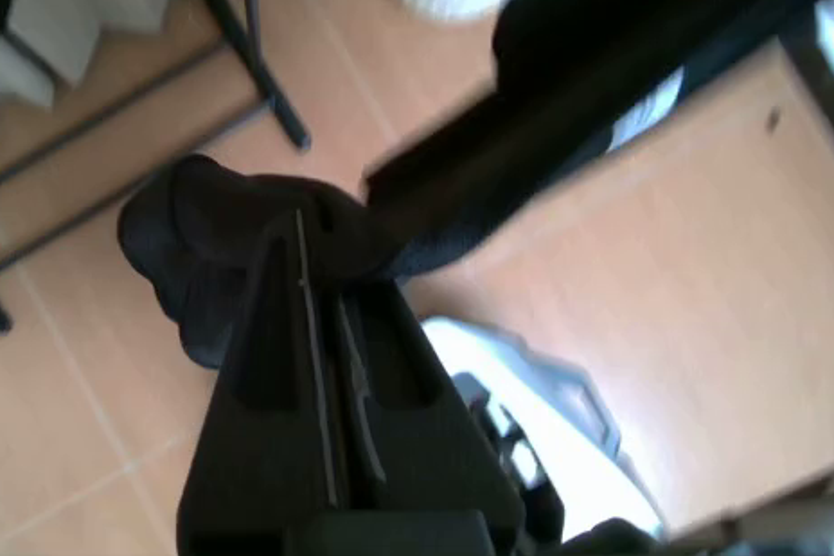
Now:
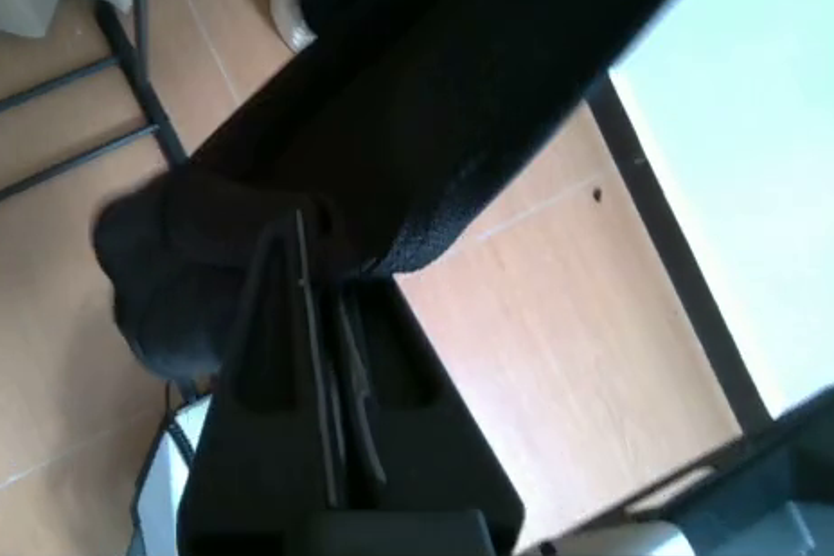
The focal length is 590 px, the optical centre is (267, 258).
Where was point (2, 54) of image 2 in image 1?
[124, 52]
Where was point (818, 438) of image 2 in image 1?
out of view
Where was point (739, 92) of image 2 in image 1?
out of view
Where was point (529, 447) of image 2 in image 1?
[694, 406]
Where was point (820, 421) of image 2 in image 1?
out of view
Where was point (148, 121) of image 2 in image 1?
[263, 98]
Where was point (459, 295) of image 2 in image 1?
[603, 246]
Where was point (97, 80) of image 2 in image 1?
[213, 63]
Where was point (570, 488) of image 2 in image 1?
[747, 451]
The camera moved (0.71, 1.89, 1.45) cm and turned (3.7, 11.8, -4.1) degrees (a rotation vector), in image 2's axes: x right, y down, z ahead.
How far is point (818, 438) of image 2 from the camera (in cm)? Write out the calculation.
Same point in image 1: out of view, so can't triangulate
Depth by eye ≈ 38.2 cm
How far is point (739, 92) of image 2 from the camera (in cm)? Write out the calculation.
Same point in image 1: out of view, so can't triangulate
Depth by eye ≈ 115.5 cm
